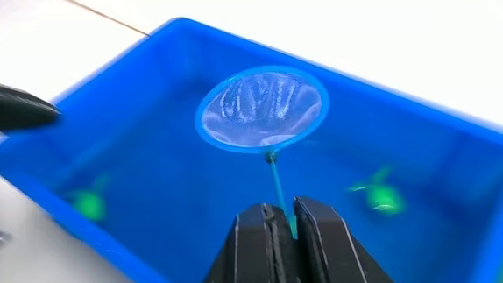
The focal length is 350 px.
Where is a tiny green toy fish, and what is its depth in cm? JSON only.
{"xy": [384, 199], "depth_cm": 22.6}
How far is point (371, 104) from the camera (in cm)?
22.9
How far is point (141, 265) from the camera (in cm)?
18.1
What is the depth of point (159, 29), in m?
0.29
